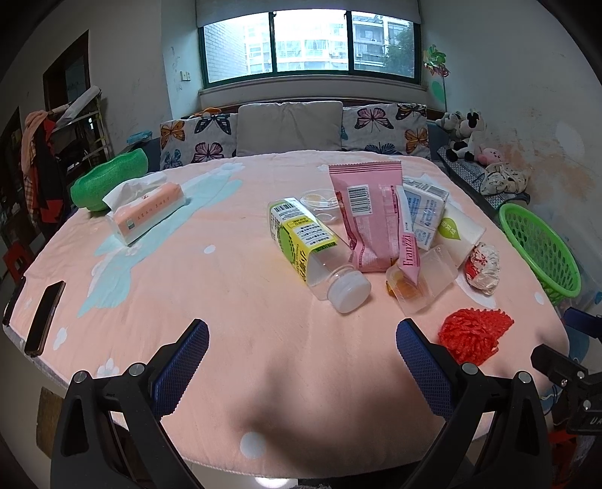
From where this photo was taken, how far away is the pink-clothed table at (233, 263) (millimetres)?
The pink-clothed table at (233, 263) sits about 287 mm away.

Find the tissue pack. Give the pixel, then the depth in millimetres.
(149, 211), 360 mm

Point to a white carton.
(427, 211)

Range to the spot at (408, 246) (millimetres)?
191 mm, roughly.

